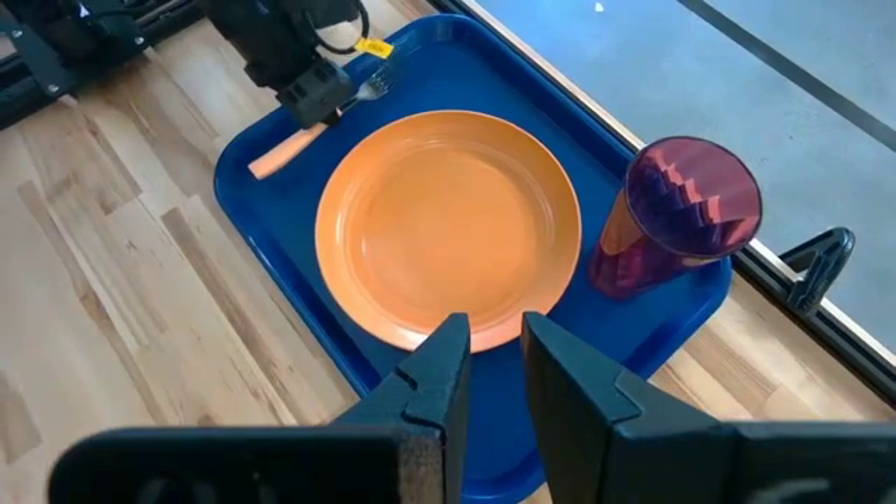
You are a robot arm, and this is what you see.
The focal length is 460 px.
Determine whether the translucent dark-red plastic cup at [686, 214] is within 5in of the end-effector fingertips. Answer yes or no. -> No
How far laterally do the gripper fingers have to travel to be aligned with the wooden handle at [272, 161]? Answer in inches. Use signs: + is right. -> -8.1
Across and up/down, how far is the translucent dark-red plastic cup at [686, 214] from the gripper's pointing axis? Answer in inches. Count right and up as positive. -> (5.5, -1.0)
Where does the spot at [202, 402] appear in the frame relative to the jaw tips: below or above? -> Below
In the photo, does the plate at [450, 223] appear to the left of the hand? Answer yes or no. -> Yes
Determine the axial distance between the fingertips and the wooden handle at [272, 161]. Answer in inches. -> 15.2
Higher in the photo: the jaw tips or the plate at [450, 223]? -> The plate at [450, 223]
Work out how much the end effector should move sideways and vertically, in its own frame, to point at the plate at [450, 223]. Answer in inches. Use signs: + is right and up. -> (-0.7, -3.0)
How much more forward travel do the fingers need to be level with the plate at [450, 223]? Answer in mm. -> 344
